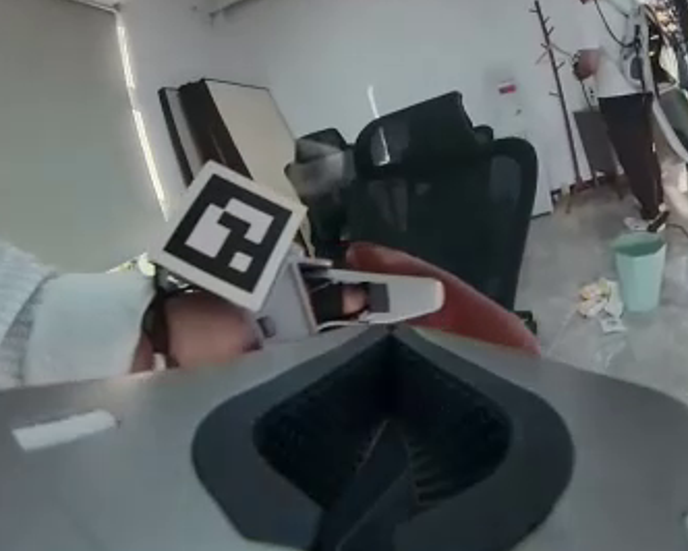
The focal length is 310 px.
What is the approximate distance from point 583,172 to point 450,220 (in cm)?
253.1

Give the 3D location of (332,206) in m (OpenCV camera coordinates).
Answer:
(-0.083, -0.456, 2.085)

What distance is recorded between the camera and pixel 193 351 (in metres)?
0.156

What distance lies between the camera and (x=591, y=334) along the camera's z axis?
3.700ft

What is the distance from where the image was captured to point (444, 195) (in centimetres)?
63.1

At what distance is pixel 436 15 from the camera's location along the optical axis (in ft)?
6.519

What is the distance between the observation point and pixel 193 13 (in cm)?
227.1

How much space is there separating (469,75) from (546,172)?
1116 millimetres

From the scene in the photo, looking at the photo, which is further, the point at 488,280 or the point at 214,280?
the point at 488,280

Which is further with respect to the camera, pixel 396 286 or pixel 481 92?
pixel 481 92

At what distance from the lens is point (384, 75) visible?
236.7 centimetres

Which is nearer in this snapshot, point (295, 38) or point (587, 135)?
point (587, 135)

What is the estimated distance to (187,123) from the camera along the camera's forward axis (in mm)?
2146

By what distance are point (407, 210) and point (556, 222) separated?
1.976 m

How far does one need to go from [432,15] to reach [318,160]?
1702mm

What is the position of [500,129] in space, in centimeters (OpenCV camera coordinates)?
(131.1, -117.6, 221.2)

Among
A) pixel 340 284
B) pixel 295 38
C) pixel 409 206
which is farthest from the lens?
pixel 295 38

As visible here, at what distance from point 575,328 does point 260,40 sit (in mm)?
3421

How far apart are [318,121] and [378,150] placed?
231.6cm

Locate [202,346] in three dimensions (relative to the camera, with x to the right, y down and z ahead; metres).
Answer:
(-0.068, 0.036, 0.156)

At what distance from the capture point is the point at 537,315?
4.559 ft

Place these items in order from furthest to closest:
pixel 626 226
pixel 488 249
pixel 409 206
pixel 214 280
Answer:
1. pixel 626 226
2. pixel 409 206
3. pixel 488 249
4. pixel 214 280

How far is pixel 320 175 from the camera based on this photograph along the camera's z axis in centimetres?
204.1
